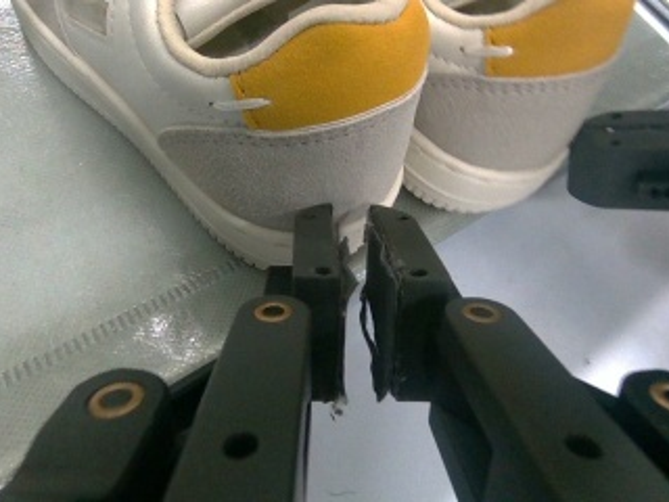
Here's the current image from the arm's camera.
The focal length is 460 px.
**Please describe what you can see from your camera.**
A pair of white sneakers with yellow and grey heels sits on a shiny, greyish surface with a stitched seam. Two black gripper fingers with worn tips reach toward the heels from the bottom of the view. Another dark piece is partly visible at the right edge.

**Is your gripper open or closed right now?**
My gripper is slightly open, with a narrow gap between its fingertips.

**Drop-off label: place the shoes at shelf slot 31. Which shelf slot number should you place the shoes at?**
Slot 31.

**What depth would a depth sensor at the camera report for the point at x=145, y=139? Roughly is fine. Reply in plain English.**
The camera is separated from the point at x=145, y=139 by 12 centimeters.

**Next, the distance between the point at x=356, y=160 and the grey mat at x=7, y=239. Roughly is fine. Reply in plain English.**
The real-world distance between the point at x=356, y=160 and the grey mat at x=7, y=239 is approximately 10 centimeters.

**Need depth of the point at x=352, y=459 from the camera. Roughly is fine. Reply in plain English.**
The distance between the lens and the point at x=352, y=459 is 12 centimeters.

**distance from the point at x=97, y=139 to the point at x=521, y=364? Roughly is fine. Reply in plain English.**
The 3D distance between the point at x=97, y=139 and the point at x=521, y=364 comes to 14 centimeters.

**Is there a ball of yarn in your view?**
No, there isn't.

